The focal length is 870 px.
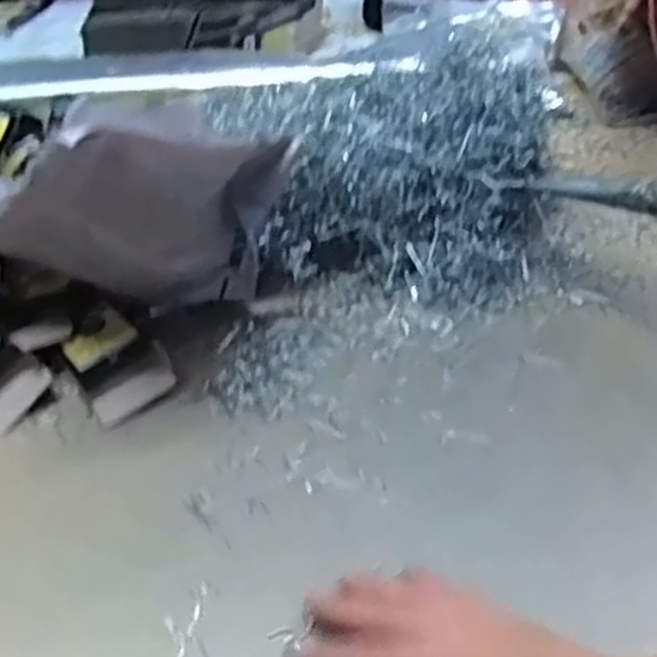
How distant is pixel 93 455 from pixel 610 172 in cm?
49.0

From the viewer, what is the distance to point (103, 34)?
3.007ft

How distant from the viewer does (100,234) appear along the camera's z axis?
558mm

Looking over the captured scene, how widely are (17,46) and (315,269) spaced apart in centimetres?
64.4

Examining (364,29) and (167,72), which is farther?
(364,29)

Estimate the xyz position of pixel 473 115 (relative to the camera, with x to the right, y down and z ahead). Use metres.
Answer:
(0.107, -0.157, 0.635)

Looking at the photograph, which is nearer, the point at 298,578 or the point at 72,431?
the point at 298,578

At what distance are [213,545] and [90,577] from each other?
6.6 centimetres

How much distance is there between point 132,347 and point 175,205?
111mm

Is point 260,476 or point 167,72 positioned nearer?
point 260,476

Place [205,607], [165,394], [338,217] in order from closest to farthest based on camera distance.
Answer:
[205,607] → [165,394] → [338,217]

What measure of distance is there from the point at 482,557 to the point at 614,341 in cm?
19.2

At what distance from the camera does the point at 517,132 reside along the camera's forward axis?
2.099 feet

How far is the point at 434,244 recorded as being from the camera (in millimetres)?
629

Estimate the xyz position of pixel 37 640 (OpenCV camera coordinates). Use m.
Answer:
(-0.146, 0.157, 0.454)

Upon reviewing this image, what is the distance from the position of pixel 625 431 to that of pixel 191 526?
0.26m

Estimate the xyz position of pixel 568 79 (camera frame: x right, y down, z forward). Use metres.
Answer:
(0.246, -0.255, 0.876)

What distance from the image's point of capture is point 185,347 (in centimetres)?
61.1

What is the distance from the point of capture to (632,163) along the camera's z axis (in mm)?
760

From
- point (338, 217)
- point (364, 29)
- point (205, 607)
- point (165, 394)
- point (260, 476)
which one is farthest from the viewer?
point (364, 29)

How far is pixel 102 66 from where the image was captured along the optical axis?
853 mm

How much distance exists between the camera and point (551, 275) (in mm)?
642

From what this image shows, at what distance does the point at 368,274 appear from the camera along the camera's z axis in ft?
2.13
